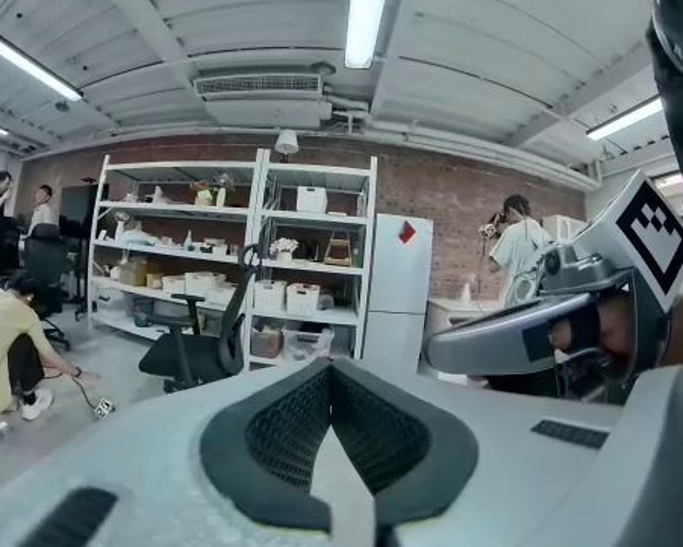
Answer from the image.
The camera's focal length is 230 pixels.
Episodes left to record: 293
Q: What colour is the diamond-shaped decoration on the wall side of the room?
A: Red
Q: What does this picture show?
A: A wide-angle view from a gripper of a workshop-like room with white shelves, office chairs, a refrigerator and several people.
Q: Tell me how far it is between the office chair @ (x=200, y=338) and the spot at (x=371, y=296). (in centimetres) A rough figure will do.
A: 138 cm
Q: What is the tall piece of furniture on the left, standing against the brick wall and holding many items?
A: A shelving unit
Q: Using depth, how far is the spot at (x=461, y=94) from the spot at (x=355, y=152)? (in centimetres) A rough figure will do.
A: 137 cm
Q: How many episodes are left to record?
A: There are 293 episodes left to record.
